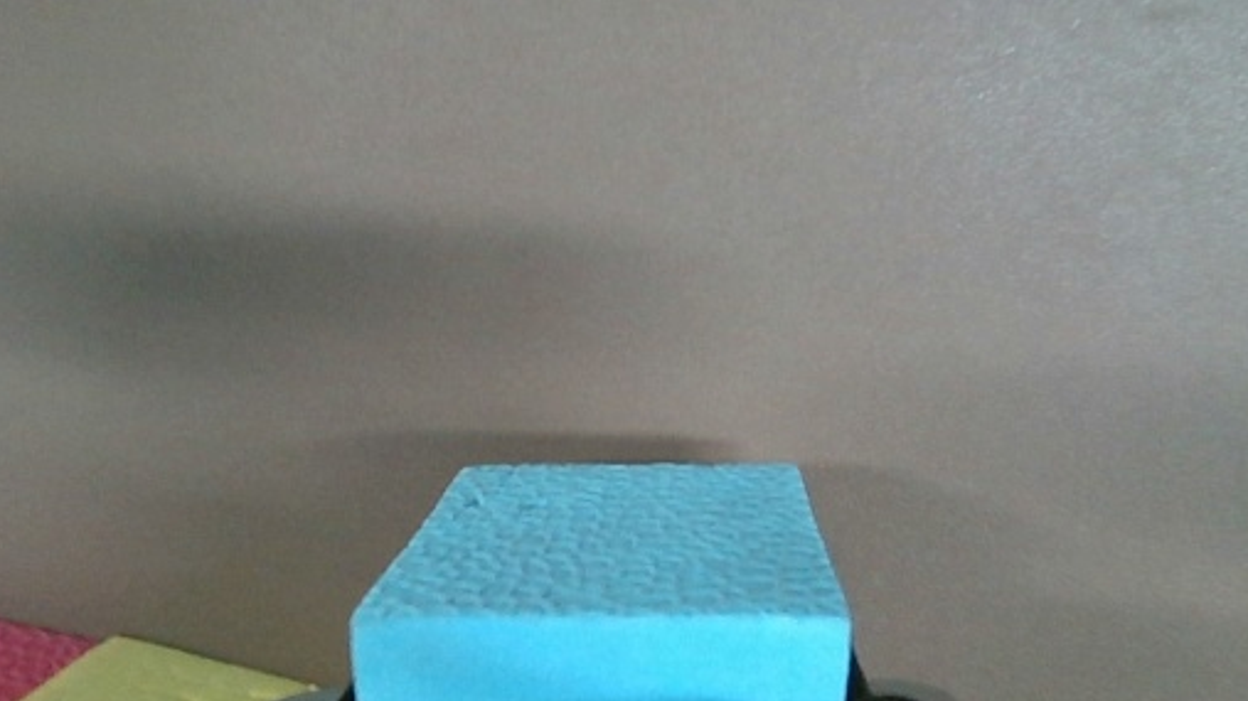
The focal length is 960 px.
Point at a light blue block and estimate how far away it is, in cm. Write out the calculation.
Location: (599, 655)
Edges: (353, 664), (848, 664)
Apparent size = 848 - 353 = 495 px
Real size ~ 5.6 cm
Depth = focal length * real size / apparent size = 960 * 5.6 / 495 = 10.9 cm
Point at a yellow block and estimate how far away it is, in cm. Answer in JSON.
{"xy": [141, 689], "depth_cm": 19.8}
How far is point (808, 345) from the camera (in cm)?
19.5
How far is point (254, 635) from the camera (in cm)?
20.9
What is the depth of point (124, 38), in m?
0.20
